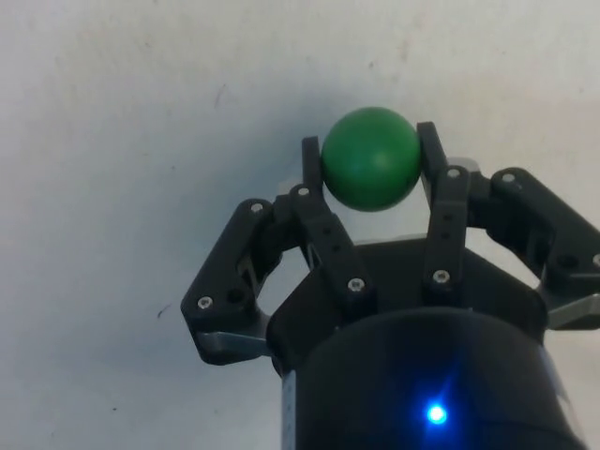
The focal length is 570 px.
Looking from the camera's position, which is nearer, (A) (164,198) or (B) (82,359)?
(A) (164,198)

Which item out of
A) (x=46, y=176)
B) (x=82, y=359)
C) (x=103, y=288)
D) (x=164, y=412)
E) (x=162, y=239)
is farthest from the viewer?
(x=164, y=412)

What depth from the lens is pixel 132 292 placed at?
39.8 centimetres

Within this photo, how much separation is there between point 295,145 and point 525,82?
0.127 metres

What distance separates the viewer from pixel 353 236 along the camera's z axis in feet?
1.209

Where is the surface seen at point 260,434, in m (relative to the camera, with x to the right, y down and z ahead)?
(-0.037, 0.178, 0.512)

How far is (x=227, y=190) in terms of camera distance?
34.5cm

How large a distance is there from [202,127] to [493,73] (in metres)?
0.158

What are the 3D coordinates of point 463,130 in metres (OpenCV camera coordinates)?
(0.091, -0.058, 0.321)

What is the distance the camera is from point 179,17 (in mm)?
279

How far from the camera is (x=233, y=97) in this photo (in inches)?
12.06

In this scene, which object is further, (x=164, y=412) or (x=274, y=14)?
(x=164, y=412)

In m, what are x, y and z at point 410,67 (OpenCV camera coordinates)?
(0.056, -0.087, 0.297)

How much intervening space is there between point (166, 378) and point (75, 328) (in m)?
0.083

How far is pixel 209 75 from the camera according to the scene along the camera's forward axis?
0.298 metres

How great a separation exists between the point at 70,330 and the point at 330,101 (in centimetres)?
25.9

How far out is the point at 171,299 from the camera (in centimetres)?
40.3

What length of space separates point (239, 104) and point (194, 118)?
0.087ft

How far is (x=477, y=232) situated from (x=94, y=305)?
26.8cm

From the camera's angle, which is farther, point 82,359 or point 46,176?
point 82,359

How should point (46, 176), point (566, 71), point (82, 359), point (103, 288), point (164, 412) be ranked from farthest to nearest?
point (164, 412), point (82, 359), point (103, 288), point (46, 176), point (566, 71)

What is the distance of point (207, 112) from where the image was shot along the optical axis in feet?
1.023

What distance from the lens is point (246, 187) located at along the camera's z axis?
343mm
